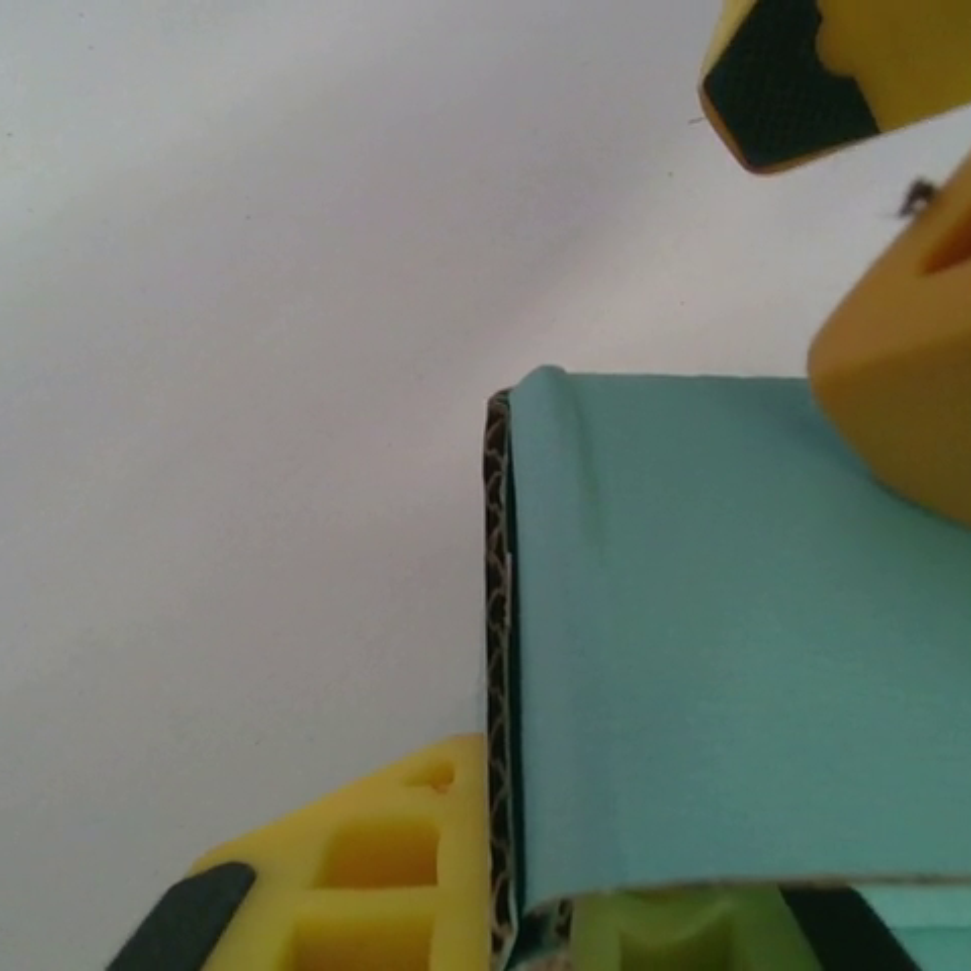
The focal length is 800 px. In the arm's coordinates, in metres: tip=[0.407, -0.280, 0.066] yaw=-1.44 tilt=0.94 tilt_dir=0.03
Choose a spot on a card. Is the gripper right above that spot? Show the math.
Card: at (779, 668)
Where the gripper would land: (525, 779)
Gap right in the picture ~ 0.017 m
Gap up in the picture ~ 0.005 m
Picture right, in the arm's axes = (cos(yaw), sin(yaw)) = (cos(-1.44), sin(-1.44)) = (0.130, -0.991)
Picture up, in the arm's axes = (-sin(yaw), cos(yaw)) = (0.991, 0.130)
Move = gap right * picture right + gap up * picture up = 0.017 * (0.130, -0.991) + 0.005 * (0.991, 0.130) = (0.007, -0.016) m
Goal = tip + move = (0.407, -0.280) + (0.007, -0.016) = (0.414, -0.296) m
Length of the move = sqrt(0.007**2 + (-0.016)**2) = 0.017 m
Lined up (within 0.02 m)? 0.017 < 0.02, so yes
